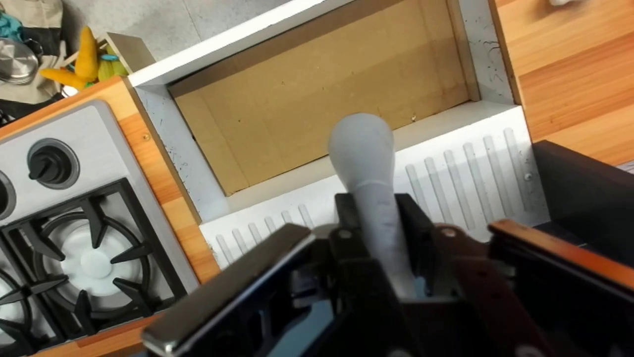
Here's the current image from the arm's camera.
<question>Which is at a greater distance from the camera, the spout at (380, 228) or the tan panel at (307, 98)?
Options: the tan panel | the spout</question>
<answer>the tan panel</answer>
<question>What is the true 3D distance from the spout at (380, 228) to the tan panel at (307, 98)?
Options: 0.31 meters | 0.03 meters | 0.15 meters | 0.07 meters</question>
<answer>0.31 meters</answer>
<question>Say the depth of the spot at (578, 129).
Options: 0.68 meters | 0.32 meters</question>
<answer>0.32 meters</answer>
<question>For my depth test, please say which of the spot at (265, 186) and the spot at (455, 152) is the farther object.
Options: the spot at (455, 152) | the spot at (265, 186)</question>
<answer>the spot at (265, 186)</answer>
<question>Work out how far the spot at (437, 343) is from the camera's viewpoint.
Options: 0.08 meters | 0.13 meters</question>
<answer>0.08 meters</answer>
